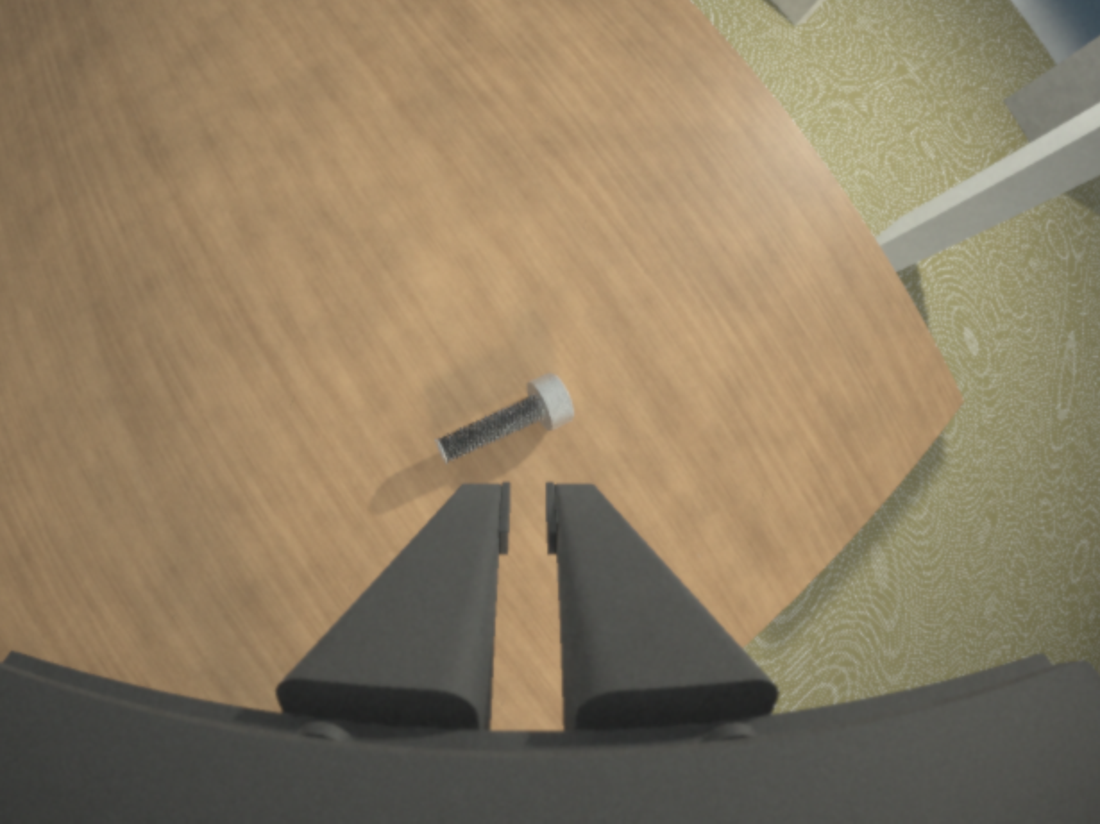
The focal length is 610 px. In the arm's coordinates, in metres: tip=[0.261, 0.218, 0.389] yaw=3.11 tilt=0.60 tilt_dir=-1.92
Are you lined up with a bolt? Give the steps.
Bolt: at (537, 406)
Spot straight below the gripper: (430, 490)
Offset right in the image ≈ 0.072 m
Offset up in the image ≈ 0.058 m
Image right, in the arm's axes = (cos(yaw), sin(yaw)) = (cos(3.11), sin(3.11)) = (-1.000, 0.032)
Image up, in the arm's axes = (-sin(yaw), cos(yaw)) = (-0.032, -1.000)
Move = offset right × image right + offset up × image up = 0.072 × (-1.000, 0.032) + 0.058 × (-0.032, -1.000) = (-0.074, -0.056) m
Target = tip + move = (0.261, 0.218) + (-0.074, -0.056) = (0.187, 0.162) m
Length of the move = √((-0.074)² + (-0.056)²) = 0.093 m
Lined up (within 0.02 m)? 0.093 ≥ 0.02, so no
